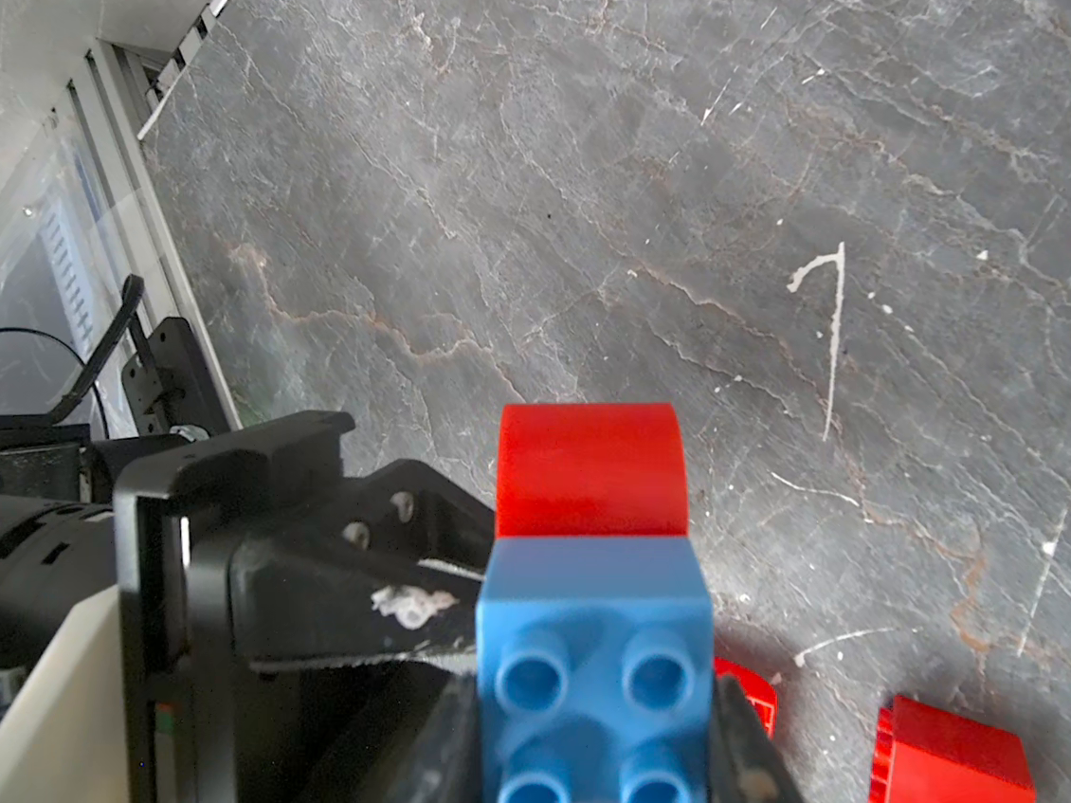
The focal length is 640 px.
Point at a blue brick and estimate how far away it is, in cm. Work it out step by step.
Position in the image: (591, 612)
Edge pixels: (482, 723), (707, 723)
Size in pixels = 707 − 482 = 225 px
Physical size ≈ 3.0 cm
Depth = focal length × physical size / size in pixels = 640 × 3.0 / 225 = 8.5 cm
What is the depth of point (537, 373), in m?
0.298
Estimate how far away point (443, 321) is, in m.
0.323
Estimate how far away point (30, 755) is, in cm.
10.4
